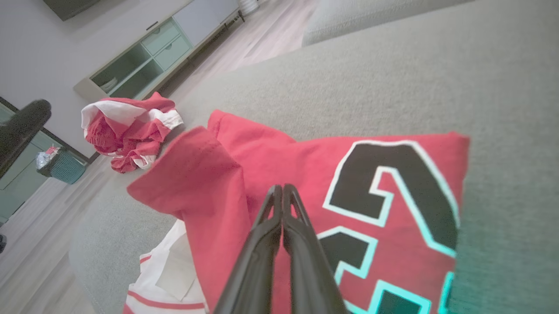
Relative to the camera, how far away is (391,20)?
410 millimetres

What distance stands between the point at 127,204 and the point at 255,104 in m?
0.229

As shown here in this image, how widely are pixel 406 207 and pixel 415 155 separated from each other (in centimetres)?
2.6

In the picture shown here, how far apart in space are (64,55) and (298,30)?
1894mm

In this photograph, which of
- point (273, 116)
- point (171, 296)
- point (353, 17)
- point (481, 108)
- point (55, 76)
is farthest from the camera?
point (55, 76)

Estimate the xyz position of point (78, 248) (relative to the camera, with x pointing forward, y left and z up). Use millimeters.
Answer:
(318, 309, -114)

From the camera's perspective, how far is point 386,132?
15.7 centimetres

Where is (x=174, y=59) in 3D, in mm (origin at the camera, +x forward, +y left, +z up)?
(2054, 1021, 1122)

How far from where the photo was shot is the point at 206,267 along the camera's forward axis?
118 mm

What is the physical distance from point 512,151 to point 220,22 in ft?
9.883

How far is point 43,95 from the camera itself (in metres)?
1.606

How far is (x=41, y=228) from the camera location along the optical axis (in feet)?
5.091

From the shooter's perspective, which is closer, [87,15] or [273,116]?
[273,116]

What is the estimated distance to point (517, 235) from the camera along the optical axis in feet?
0.304

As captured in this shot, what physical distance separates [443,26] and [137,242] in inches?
15.91

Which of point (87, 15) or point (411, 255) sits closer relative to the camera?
point (411, 255)

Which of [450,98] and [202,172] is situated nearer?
[202,172]

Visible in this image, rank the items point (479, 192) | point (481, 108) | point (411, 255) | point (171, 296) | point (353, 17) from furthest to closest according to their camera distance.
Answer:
point (353, 17) → point (171, 296) → point (481, 108) → point (479, 192) → point (411, 255)

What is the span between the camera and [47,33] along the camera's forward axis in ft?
5.055

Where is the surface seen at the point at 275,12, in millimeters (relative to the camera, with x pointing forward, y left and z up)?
(2324, 49, 1782)

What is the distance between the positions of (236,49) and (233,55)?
0.139 meters

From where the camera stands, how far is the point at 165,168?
0.123 m

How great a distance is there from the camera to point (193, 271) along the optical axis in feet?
0.552
